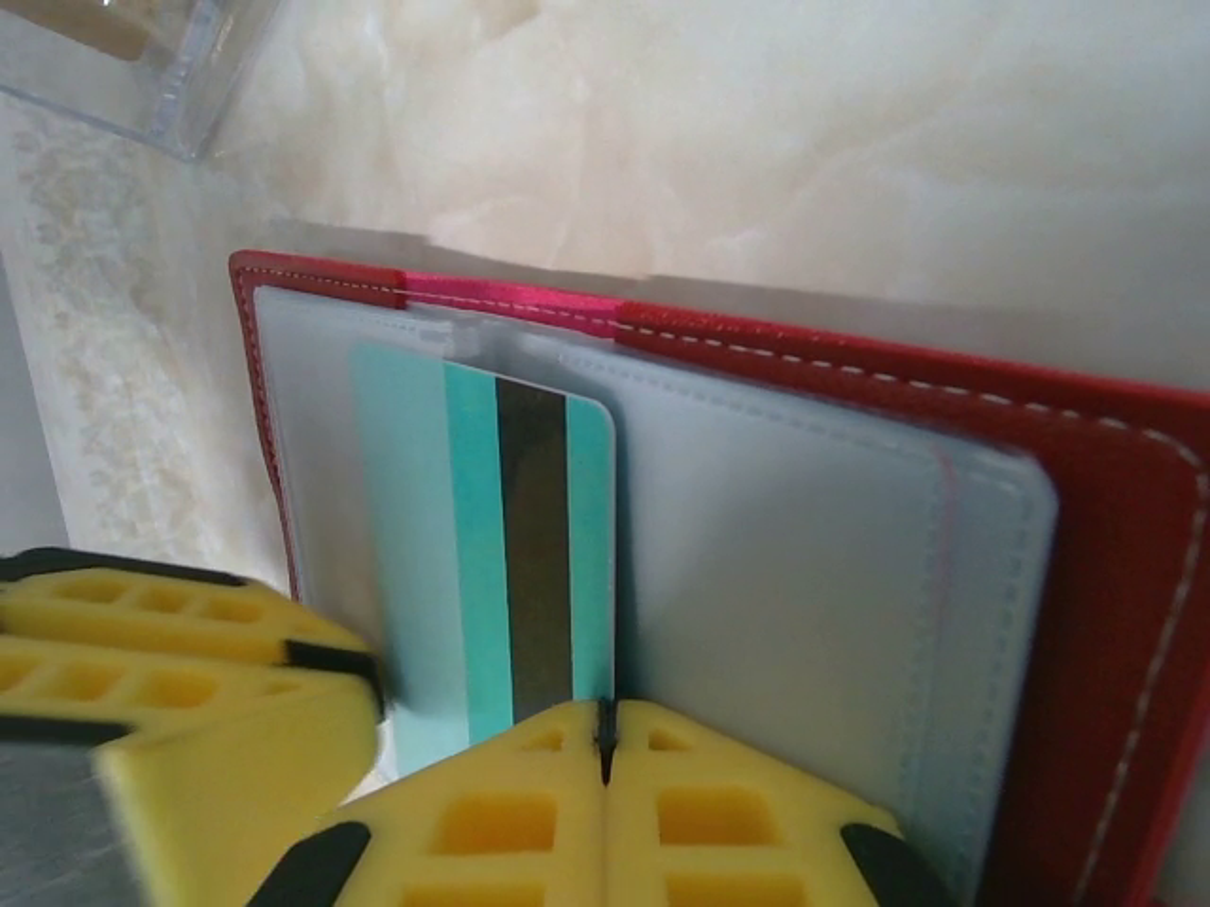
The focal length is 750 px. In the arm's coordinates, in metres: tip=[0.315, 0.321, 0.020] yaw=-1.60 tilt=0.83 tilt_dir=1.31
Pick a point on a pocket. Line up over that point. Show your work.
Pocket: pixel (420, 541)
Spot straight below the gripper: (657, 713)
Error right in the image ≈ -0.039 m
Error up in the image ≈ 0.017 m
Image right, in the arm's axes = (cos(yaw), sin(yaw)) = (cos(-1.60), sin(-1.60)) = (-0.029, -1.000)
Image up, in the arm's axes = (-sin(yaw), cos(yaw)) = (1.000, -0.029)
Move = error right · image right + error up · image up = -0.039 · (-0.029, -1.000) + 0.017 · (1.000, -0.029) = (0.018, 0.039) m
Target = tip + move = (0.315, 0.321) + (0.018, 0.039) = (0.333, 0.360) m
Length of the move = √(0.018² + 0.039²) = 0.043 m
Lined up already (within 0.02 m)? 0.043 ≥ 0.02, so no
